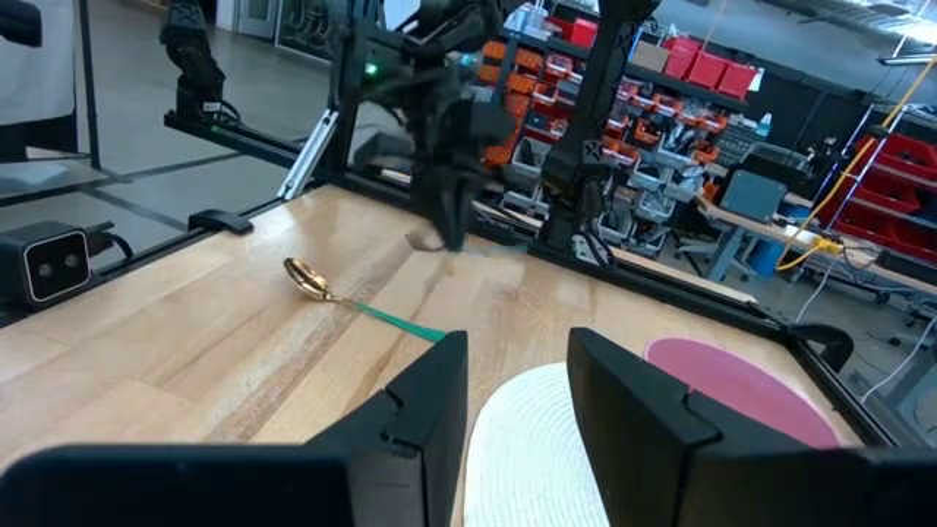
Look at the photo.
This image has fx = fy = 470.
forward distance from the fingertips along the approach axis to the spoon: 31.1 cm
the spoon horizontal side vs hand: left
